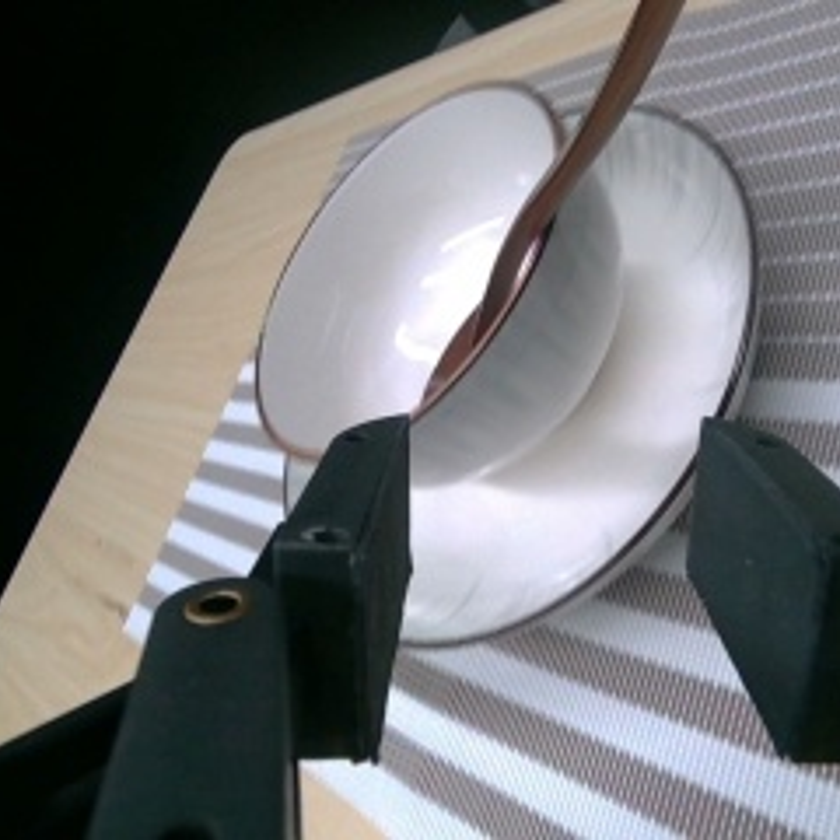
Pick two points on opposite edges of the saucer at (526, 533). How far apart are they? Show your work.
Actual size ~ 13.9 cm
Edge pixels: (469, 638), (732, 172)
Size in the image = sqrt((732 - 469)**2 + (638 - 172)**2) = 535 px
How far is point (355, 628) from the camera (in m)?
0.074
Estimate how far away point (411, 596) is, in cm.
23.4
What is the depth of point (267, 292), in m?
0.437
